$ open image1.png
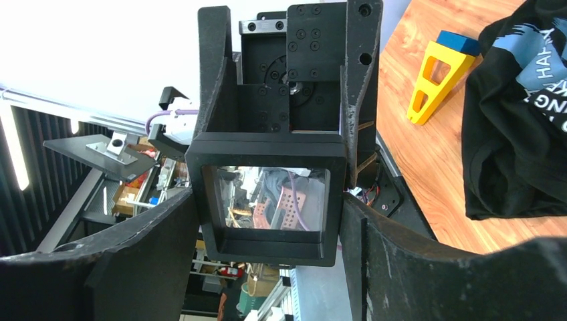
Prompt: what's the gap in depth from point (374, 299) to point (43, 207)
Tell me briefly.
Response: The depth gap between point (374, 299) and the farther point (43, 207) is 140.4 in.

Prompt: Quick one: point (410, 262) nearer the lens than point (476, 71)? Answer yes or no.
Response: Yes.

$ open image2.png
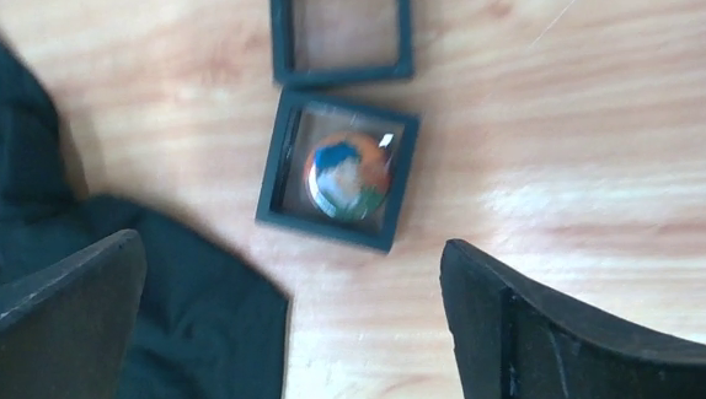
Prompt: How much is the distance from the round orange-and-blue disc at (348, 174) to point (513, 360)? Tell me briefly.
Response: Measured point to point, the round orange-and-blue disc at (348, 174) and point (513, 360) are 6.9 in apart.

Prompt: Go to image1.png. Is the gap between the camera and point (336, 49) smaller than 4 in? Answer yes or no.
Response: No.

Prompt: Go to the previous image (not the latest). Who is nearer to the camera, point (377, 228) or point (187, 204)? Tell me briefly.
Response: Of point (187, 204) and point (377, 228), the one nearer the lens is point (377, 228).

